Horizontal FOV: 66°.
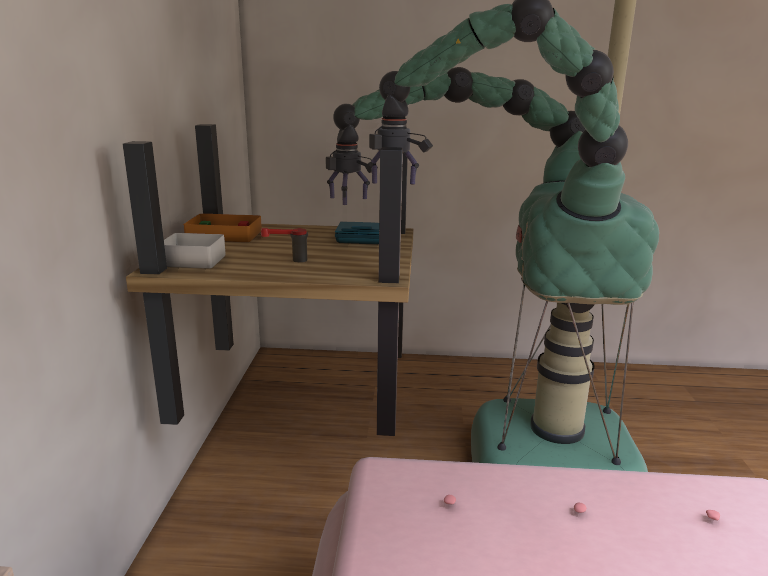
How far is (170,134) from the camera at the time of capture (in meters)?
1.817

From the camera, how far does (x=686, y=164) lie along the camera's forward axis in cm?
251.6

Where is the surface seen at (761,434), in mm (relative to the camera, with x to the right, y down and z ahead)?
(1465, 569, 2309)

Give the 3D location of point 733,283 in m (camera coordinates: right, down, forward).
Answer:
(1.575, -0.020, 2.681)

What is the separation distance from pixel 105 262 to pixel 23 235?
310 millimetres

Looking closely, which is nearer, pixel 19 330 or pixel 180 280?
pixel 19 330

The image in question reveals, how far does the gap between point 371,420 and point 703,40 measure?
6.542 ft

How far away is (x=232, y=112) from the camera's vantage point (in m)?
2.394

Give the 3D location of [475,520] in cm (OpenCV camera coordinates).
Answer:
(17.4, 44.2, 113.1)

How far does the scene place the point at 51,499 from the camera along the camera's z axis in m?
1.285

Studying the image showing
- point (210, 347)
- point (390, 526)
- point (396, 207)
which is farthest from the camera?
point (210, 347)

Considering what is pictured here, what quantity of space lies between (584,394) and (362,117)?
42.52 inches

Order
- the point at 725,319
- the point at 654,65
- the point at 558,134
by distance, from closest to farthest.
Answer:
the point at 558,134 < the point at 654,65 < the point at 725,319

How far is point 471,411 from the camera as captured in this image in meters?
2.432

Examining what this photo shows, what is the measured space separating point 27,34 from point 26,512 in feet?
3.105

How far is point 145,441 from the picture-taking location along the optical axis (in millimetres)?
1726

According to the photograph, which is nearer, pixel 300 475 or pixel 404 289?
pixel 404 289

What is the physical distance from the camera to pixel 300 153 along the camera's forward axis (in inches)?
102.74

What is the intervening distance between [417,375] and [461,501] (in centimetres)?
152.9

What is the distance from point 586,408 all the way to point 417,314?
3.195 feet

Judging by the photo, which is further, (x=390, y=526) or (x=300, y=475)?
(x=300, y=475)

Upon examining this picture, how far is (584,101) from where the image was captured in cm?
137.3

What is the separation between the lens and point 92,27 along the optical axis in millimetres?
1373
